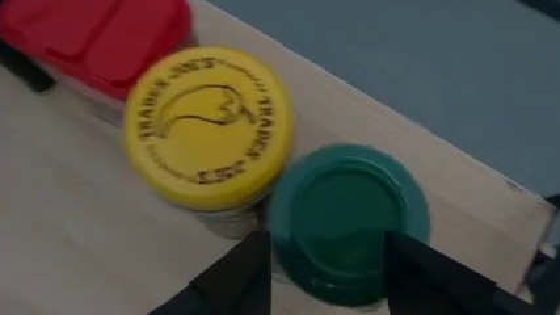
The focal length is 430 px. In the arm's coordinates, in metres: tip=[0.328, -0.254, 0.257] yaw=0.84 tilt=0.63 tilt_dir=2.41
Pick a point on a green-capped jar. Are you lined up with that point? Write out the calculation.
Green-capped jar: pixel (348, 221)
Spot straight below the gripper: (328, 247)
Offset right in the picture: about 0.005 m
Offset up in the picture: about 0.007 m
Picture right, in the arm's axes = (cos(yaw), sin(yaw)) = (cos(0.84), sin(0.84)) = (0.667, 0.745)
Picture up, in the arm's axes = (-sin(yaw), cos(yaw)) = (-0.745, 0.667)
Move = offset right * picture right + offset up * picture up = 0.005 * (0.667, 0.745) + 0.007 * (-0.745, 0.667) = (-0.002, 0.008) m
Target = tip + move = (0.328, -0.254) + (-0.002, 0.008) = (0.326, -0.246) m
Distance to move = sqrt((-0.002)^2 + 0.008^2) = 0.008 m
Lined up (within 0.02 m)? 0.008 < 0.02, so yes
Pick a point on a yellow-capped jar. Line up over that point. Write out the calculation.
Yellow-capped jar: pixel (207, 130)
Spot straight below the gripper: (328, 247)
Offset right in the picture: about -0.033 m
Offset up in the picture: about 0.032 m
Picture right, in the arm's axes = (cos(yaw), sin(yaw)) = (cos(0.84), sin(0.84)) = (0.667, 0.745)
Picture up, in the arm's axes = (-sin(yaw), cos(yaw)) = (-0.745, 0.667)
Move = offset right * picture right + offset up * picture up = -0.033 * (0.667, 0.745) + 0.032 * (-0.745, 0.667) = (-0.046, -0.003) m
Target = tip + move = (0.328, -0.254) + (-0.046, -0.003) = (0.282, -0.257) m
Distance to move = sqrt((-0.046)^2 + (-0.003)^2) = 0.046 m
Lined up to begin with (within 0.02 m)? 0.046 >= 0.02, so no
